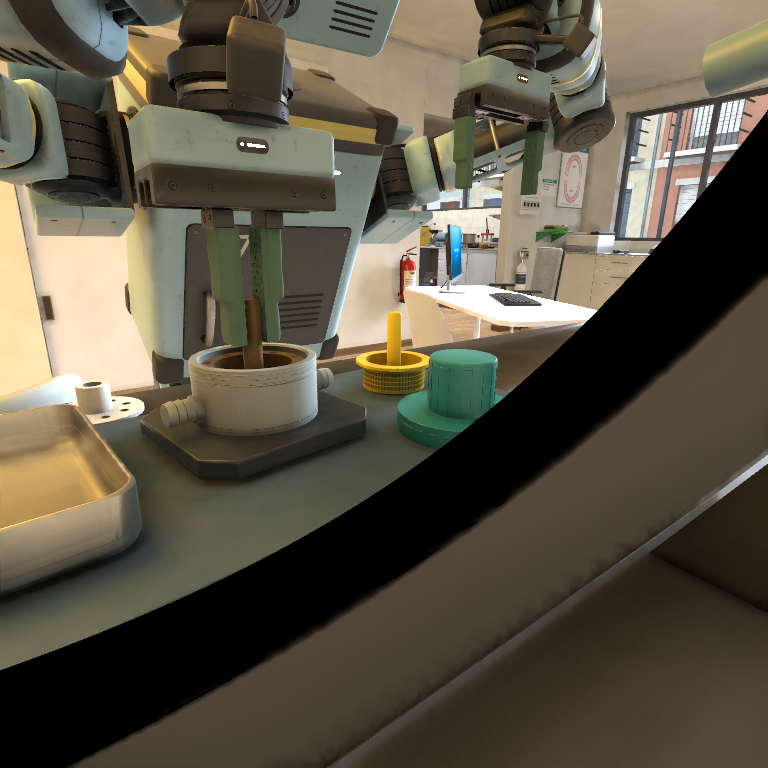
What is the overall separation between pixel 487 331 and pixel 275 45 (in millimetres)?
5579

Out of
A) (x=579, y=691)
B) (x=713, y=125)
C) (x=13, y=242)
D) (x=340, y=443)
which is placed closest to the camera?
(x=579, y=691)

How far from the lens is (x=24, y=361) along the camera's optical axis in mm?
2868

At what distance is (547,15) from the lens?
1.724 ft

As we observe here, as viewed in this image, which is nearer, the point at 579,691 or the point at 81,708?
the point at 81,708

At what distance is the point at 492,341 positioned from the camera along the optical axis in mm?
695

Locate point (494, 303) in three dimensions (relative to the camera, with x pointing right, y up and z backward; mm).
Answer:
(572, 416, -2487)

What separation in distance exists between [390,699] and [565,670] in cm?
12.4

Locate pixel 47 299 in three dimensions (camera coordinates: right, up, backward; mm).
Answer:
(-2064, 518, -2949)

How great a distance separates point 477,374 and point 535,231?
575.5 centimetres

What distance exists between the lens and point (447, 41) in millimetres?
3991

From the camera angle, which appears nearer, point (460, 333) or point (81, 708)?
point (81, 708)

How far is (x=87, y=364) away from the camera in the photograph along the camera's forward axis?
10.374 feet

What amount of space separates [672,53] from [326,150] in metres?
5.393

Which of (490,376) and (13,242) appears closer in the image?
(490,376)

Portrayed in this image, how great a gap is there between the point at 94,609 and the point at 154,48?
704 millimetres

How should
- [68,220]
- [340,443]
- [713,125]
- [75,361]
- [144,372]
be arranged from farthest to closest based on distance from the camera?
[713,125]
[144,372]
[75,361]
[68,220]
[340,443]

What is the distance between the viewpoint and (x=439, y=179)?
0.845m

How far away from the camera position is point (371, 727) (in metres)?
0.100

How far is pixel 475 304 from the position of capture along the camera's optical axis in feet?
8.009

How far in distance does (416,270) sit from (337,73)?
1.740 metres

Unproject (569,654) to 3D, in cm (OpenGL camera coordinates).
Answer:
(6.5, -9.5, -16.9)

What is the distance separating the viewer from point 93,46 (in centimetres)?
27.1
